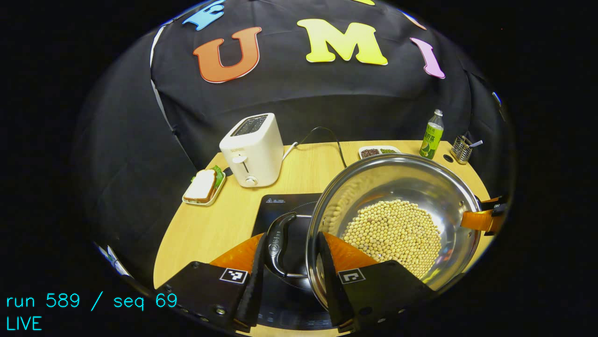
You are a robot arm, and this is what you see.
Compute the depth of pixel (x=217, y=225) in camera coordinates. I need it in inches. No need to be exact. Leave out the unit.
12

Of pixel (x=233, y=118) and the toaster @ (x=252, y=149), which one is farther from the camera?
pixel (x=233, y=118)

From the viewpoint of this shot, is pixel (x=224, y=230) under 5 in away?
no

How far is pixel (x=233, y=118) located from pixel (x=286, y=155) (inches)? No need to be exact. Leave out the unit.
12

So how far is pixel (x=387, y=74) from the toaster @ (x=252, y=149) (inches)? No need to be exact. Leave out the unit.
24

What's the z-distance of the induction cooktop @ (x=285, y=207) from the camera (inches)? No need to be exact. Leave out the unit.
11

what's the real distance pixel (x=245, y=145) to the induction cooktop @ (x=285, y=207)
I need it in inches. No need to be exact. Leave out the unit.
7

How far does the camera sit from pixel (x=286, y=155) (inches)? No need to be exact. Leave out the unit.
20

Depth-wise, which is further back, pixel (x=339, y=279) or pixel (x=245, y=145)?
pixel (x=245, y=145)

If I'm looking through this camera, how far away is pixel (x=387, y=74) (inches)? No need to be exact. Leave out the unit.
16

